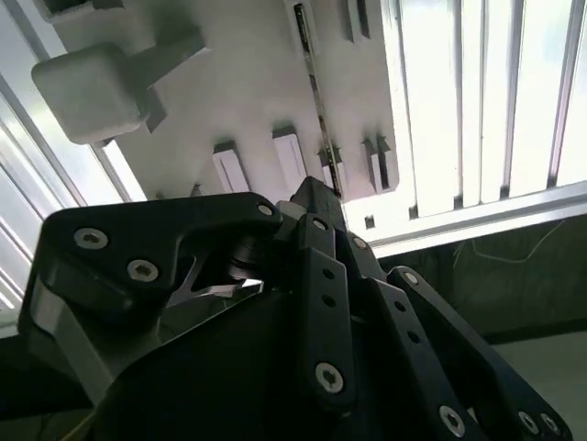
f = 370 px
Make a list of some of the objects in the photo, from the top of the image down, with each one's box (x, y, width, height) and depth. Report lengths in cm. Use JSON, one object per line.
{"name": "thin dark strip", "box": [547, 0, 38, 187], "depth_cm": 24.8}
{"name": "thin dark strip", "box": [500, 0, 25, 198], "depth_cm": 24.1}
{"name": "thin dark strip", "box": [394, 0, 25, 220], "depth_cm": 33.0}
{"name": "thin dark strip", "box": [453, 0, 11, 209], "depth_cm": 32.4}
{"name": "thin dark strip", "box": [4, 0, 47, 62], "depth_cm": 23.5}
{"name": "thin dark strip", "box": [478, 0, 11, 202], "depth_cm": 24.8}
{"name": "thin dark strip", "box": [0, 74, 87, 132], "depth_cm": 27.0}
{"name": "thin dark strip", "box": [91, 146, 42, 56], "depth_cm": 29.0}

